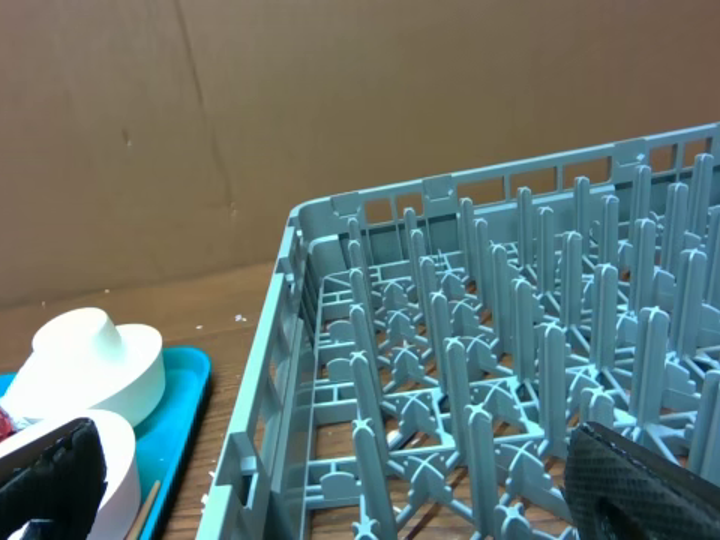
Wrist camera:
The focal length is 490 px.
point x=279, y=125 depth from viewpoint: 56.2 cm.
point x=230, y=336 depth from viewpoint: 48.9 cm.
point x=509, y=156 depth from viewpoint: 58.7 cm.
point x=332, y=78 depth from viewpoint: 54.2 cm.
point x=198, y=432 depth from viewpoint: 37.0 cm.
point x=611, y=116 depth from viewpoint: 57.0 cm.
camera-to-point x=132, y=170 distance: 58.0 cm.
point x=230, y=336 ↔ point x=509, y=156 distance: 38.2 cm.
